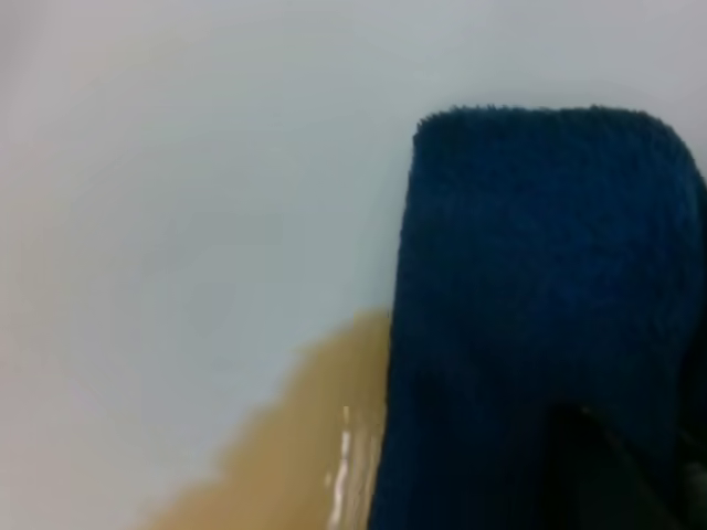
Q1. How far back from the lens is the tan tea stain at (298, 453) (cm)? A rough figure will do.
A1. 13 cm.

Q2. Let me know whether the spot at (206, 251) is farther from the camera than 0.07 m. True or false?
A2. True.

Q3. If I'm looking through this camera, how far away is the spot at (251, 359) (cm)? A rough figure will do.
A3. 13 cm.

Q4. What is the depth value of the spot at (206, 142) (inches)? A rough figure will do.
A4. 6 in.

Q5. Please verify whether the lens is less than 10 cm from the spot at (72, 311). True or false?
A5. False.

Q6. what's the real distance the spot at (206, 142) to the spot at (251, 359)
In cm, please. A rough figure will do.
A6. 5 cm.

